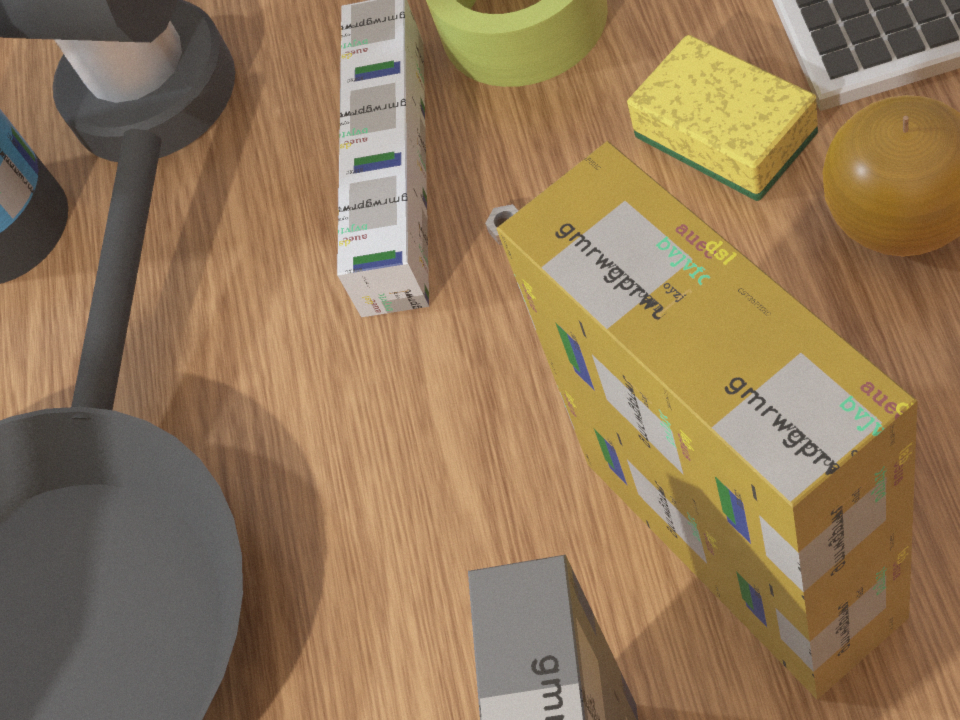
Q1. Quick one: depth of the box located at <382, 159>? (Unit: centimetres)
A1. 84.4 cm

Q2. What's the depth to pixel <96, 639>? (Unit: centimetres)
A2. 78.3 cm

Q3. which of pixel <750, 637> and the sponge located at <724, 116> does the camera see from farther away
A3. the sponge located at <724, 116>

Q4. Please give distance of the sponge located at <724, 116> from the box located at <382, 159>. (Unit: centimetres)
A4. 19.1 cm

Q5. Depth of pixel <617, 223> from the viewer? (Unit: centimetres)
A5. 57.6 cm

Q6. Pixel <312, 557> further away than pixel <607, 17>?
A6. nope

Q7. Length of the straight line joining pixel <607, 17> and pixel <96, 639>? (Unit: centimetres)
A7. 47.1 cm

Q8. Pixel <83, 382> is how far from the camera? (Unit: centimetres)
A8. 81.3 cm

